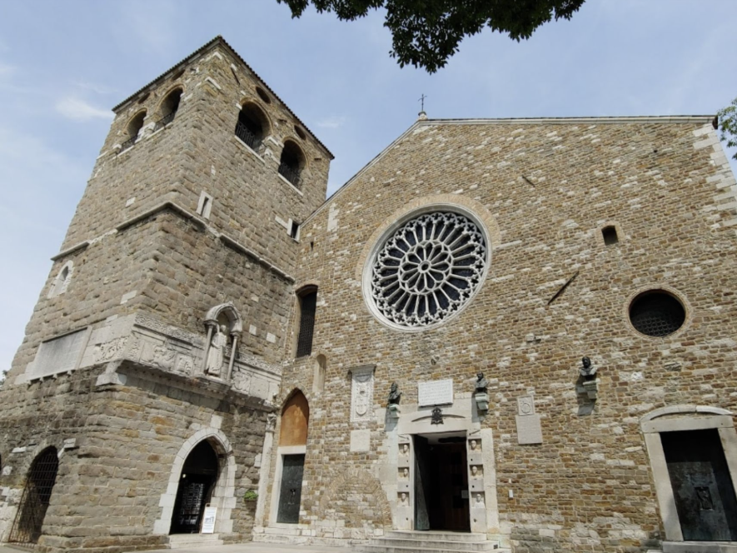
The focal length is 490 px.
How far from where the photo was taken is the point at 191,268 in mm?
10996

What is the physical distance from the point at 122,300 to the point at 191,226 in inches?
87.4

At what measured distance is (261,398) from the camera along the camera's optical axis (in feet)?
38.7

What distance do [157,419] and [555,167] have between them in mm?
9705

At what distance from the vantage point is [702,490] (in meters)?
7.05

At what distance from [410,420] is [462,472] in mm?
1589

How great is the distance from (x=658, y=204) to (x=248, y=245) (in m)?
9.43

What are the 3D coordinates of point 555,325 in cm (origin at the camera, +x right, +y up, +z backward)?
(354, -92, -908)

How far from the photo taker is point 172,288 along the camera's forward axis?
10427mm

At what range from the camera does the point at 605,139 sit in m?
10.3

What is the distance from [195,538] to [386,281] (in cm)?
677

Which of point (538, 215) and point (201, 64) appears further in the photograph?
point (201, 64)

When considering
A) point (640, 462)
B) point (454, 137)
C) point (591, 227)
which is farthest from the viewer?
point (454, 137)

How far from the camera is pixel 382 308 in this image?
11.8 meters

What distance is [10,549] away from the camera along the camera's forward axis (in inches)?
345

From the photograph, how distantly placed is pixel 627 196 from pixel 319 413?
8.10 metres

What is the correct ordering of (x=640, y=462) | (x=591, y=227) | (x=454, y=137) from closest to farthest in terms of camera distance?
(x=640, y=462)
(x=591, y=227)
(x=454, y=137)

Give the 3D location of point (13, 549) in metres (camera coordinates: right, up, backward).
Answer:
(-6.16, -4.75, -8.78)

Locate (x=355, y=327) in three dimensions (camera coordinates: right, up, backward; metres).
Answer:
(-0.31, -1.24, -11.80)

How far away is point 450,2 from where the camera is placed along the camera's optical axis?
5.76 metres

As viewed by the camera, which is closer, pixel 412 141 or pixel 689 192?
pixel 689 192

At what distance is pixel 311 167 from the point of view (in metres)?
16.7

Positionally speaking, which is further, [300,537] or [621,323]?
[300,537]
